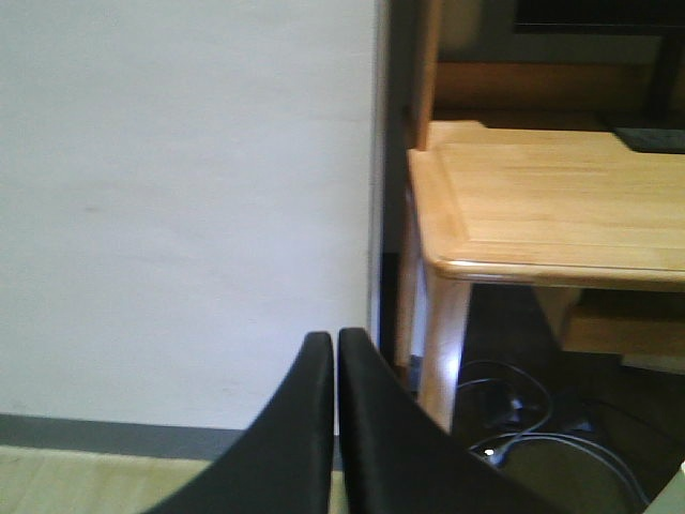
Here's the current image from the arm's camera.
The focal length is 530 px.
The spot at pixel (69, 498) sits 1089 millimetres from the camera.
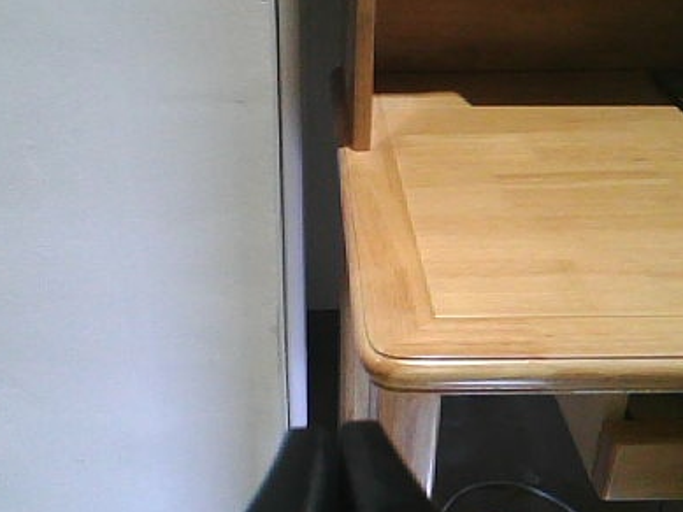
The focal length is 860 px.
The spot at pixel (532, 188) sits 655 millimetres from the camera.
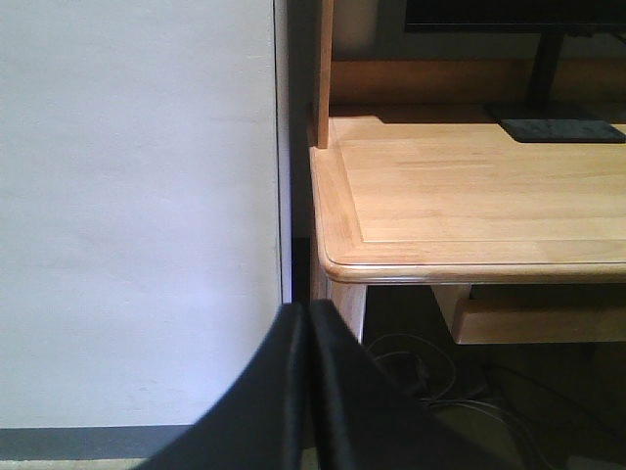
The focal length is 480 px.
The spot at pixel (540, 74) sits 823 millimetres from the camera.
